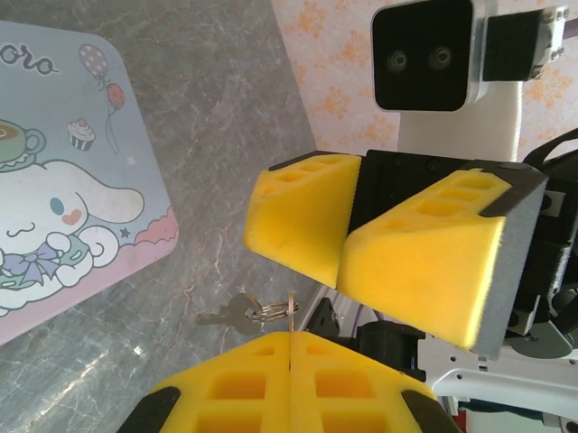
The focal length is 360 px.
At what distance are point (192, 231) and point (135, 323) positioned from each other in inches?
3.91

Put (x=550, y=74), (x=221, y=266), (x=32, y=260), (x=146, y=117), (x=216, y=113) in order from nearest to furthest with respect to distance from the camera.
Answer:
(x=32, y=260) < (x=146, y=117) < (x=221, y=266) < (x=216, y=113) < (x=550, y=74)

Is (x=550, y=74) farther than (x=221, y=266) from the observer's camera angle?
Yes

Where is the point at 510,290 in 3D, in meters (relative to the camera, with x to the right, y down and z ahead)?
(0.063, 0.020, 0.098)

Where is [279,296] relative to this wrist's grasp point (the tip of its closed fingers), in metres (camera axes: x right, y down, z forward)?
(-0.008, 0.066, 0.361)

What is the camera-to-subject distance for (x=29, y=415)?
0.674ft

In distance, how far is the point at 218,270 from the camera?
14.24 inches

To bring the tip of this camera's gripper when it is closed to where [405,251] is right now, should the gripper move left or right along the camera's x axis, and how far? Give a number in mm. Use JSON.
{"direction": "right", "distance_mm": 27}

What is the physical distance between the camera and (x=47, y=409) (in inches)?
8.41

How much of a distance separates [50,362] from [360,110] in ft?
1.86

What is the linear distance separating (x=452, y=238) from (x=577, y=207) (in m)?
0.08

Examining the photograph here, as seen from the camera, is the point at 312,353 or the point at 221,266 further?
the point at 221,266

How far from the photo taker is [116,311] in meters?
0.26

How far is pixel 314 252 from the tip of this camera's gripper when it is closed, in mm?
48

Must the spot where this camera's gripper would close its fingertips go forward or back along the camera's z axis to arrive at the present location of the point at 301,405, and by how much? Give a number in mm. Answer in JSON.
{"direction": "back", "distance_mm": 35}

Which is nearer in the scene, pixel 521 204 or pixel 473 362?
pixel 521 204

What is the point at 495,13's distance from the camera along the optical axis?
130 mm

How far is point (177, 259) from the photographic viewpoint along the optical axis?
1.042 feet

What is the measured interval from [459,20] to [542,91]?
50.9 cm

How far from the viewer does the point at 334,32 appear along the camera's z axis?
0.59 meters

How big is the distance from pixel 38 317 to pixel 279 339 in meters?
0.12

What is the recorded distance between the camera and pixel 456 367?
376 millimetres

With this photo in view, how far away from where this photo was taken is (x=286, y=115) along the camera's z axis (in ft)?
1.77

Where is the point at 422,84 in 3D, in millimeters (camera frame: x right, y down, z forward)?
(56, -54, 142)

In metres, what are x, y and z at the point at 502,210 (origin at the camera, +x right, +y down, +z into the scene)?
(0.053, -0.002, 0.085)

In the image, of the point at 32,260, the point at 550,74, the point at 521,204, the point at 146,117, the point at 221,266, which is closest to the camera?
the point at 521,204

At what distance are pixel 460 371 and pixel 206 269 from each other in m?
0.29
